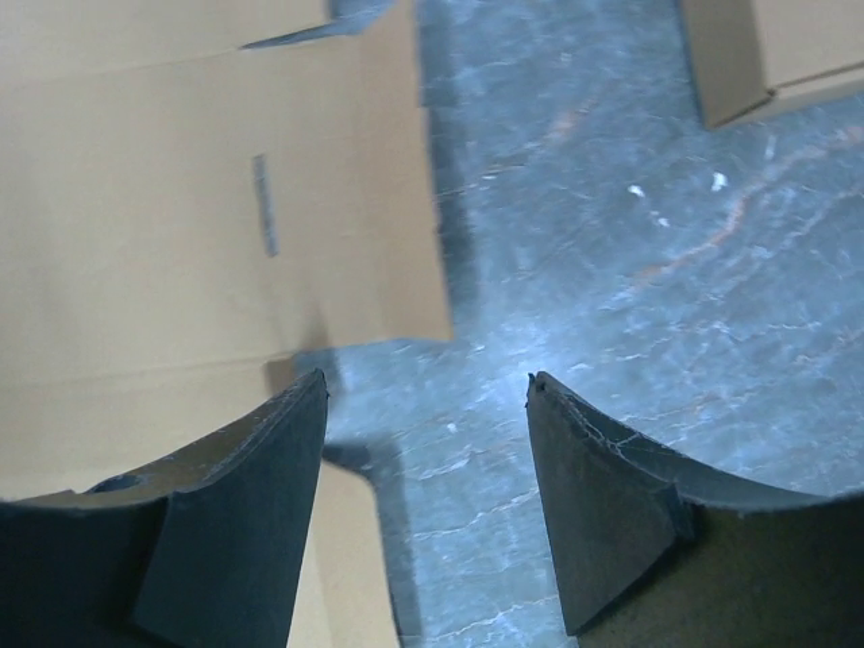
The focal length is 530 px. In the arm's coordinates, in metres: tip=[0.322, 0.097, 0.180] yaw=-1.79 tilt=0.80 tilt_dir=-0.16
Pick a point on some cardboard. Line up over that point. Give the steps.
Cardboard: pixel (770, 57)
Going straight down, the gripper lands at: (443, 330)
Error right in the image: about 0.148 m
Error up in the image: about 0.129 m
Image right, in the arm's axes = (cos(yaw), sin(yaw)) = (cos(-1.79), sin(-1.79)) = (-0.217, -0.976)
Image up, in the arm's axes = (-sin(yaw), cos(yaw)) = (0.976, -0.217)
Move = error right * image right + error up * image up = 0.148 * (-0.217, -0.976) + 0.129 * (0.976, -0.217) = (0.094, -0.172) m
New position = tip + move = (0.322, 0.097) + (0.094, -0.172) = (0.416, -0.075) m
Length of the move = sqrt(0.094^2 + (-0.172)^2) = 0.196 m
Lined up to begin with (within 0.02 m)? 0.196 >= 0.02, so no
